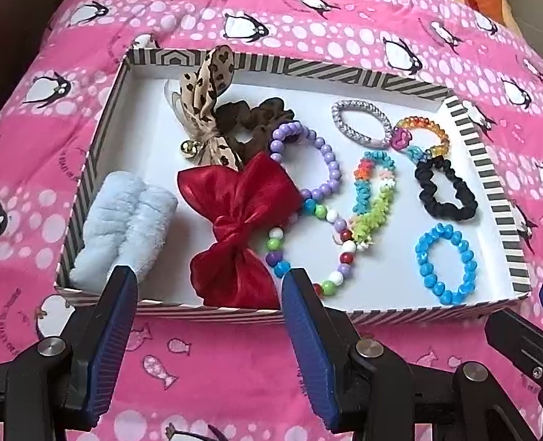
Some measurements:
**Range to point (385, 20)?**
419 mm

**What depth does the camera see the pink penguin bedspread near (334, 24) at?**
400 mm

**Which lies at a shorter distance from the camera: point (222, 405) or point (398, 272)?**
point (222, 405)

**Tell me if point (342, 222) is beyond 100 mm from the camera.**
yes

